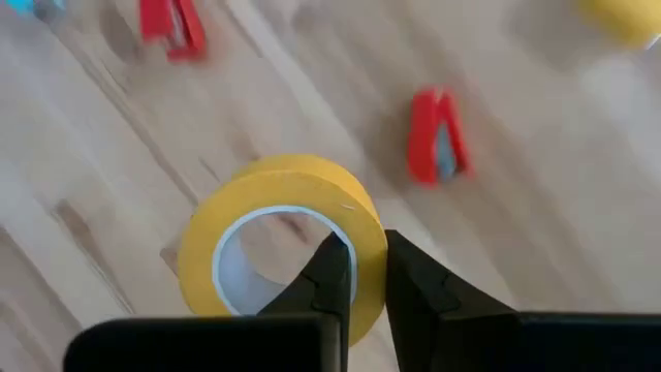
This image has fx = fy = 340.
the surface at [149, 156] z distance from camera: 7 inches
sensor-to-surface at [43, 114] distance: 8 inches
camera range to the surface at [89, 243]: 8 inches
